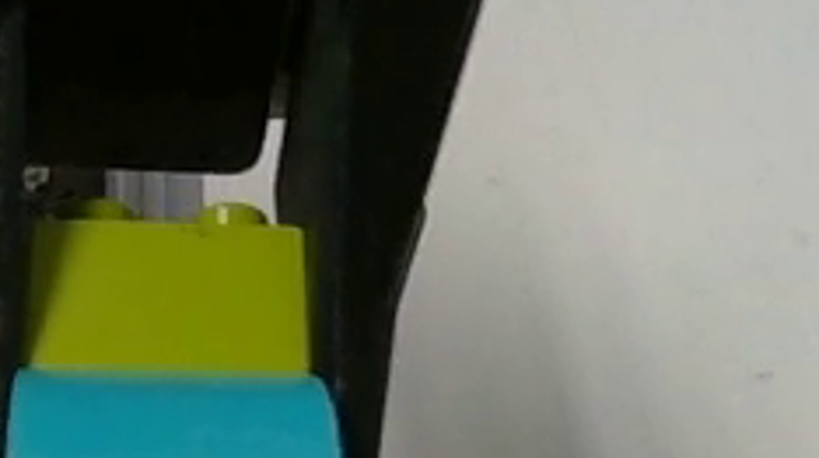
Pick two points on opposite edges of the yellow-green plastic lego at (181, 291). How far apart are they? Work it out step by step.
True size ~ 3.1 cm
Edge pixels: (33, 291), (306, 291)
Size in the image = 306 - 33 = 273 px
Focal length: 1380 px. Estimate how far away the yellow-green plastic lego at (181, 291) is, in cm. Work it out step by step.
Depth = focal length * true size / size in the image = 1380 * 3.1 / 273 = 15.7 cm
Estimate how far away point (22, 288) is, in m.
0.150
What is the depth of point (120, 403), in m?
0.138
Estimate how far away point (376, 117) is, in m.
0.151
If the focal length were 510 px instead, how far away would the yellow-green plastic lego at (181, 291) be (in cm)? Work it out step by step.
Depth = focal length * true size / size in the image = 510 * 3.1 / 273 = 5.8 cm
